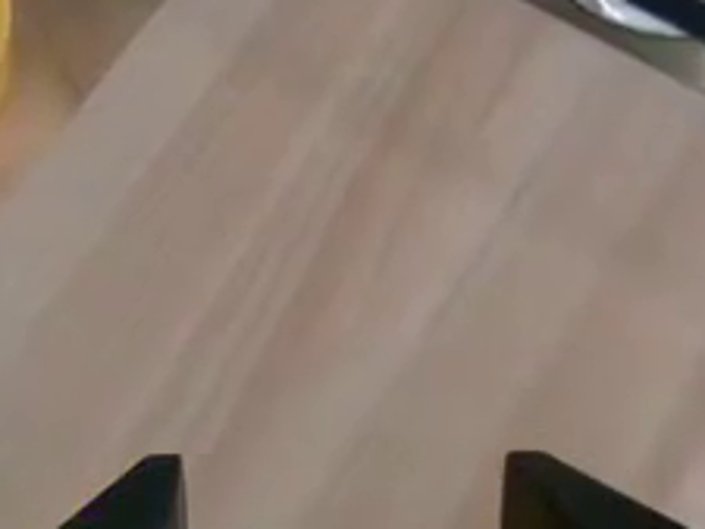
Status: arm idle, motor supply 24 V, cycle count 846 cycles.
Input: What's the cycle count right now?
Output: The cycle count is 846 cycles.
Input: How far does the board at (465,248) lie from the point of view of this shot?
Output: 28.7 cm
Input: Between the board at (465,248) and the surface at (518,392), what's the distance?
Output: 4.3 cm
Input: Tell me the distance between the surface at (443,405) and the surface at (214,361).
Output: 6.1 cm
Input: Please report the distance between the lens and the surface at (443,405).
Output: 26.9 cm
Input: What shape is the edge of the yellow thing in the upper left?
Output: The part that shows has a curved edge.
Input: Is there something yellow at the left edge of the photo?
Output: Yes, near the top
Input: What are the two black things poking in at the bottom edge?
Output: Gripper fingers
